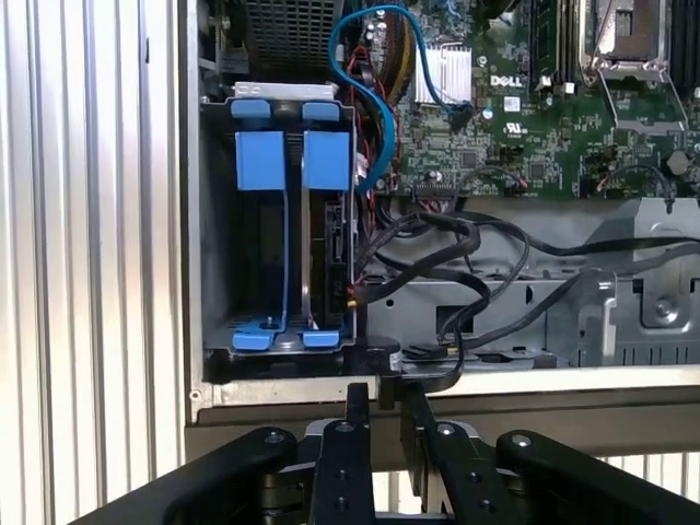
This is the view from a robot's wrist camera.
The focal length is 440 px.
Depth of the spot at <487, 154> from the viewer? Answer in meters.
0.346 m.
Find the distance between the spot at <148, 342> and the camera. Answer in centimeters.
34.0 cm.
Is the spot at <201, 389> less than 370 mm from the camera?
Yes.
